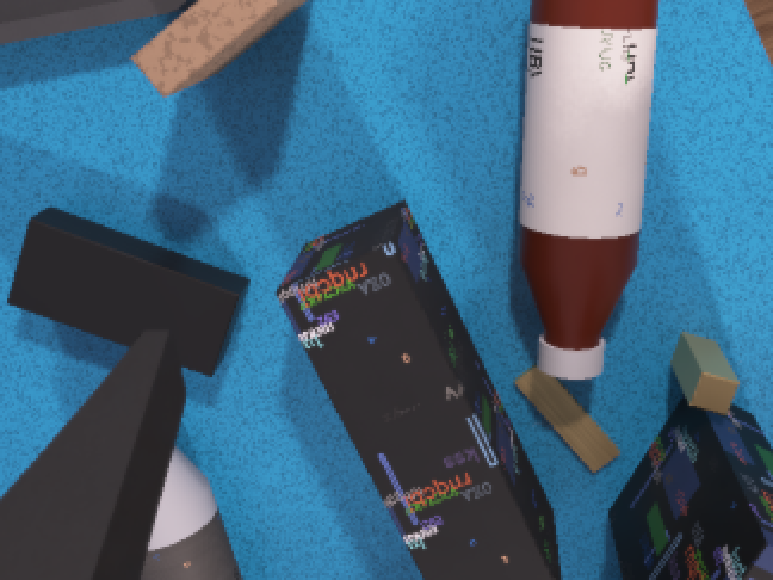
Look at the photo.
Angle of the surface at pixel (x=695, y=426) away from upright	0 degrees
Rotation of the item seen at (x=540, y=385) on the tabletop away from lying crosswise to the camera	49 degrees
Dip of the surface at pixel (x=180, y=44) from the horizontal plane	0 degrees
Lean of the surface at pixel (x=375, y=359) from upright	90 degrees
